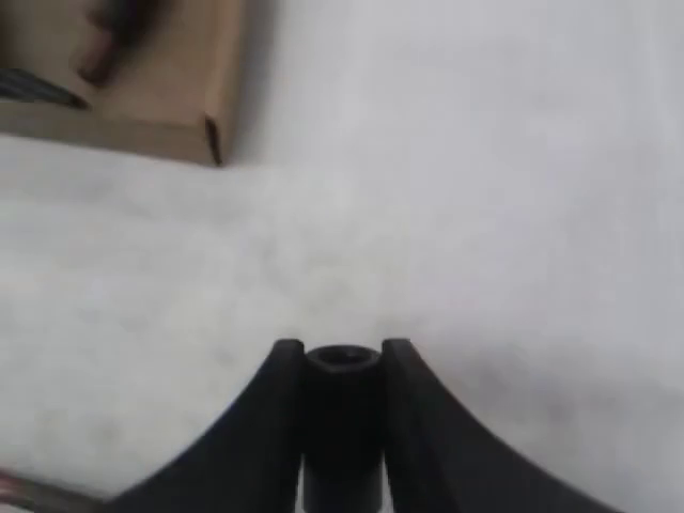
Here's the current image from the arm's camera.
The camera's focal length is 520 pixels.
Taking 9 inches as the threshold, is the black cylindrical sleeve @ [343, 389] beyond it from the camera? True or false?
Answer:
false
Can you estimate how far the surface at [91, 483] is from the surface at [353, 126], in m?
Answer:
~0.182 metres
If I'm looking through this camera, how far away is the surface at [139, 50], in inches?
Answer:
Maybe 9.5 inches.
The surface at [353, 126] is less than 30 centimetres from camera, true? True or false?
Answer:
true
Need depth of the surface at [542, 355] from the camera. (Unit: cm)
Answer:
The camera is 23.0 centimetres from the surface at [542, 355].
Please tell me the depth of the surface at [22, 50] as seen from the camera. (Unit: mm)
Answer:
I'd estimate 234 millimetres.
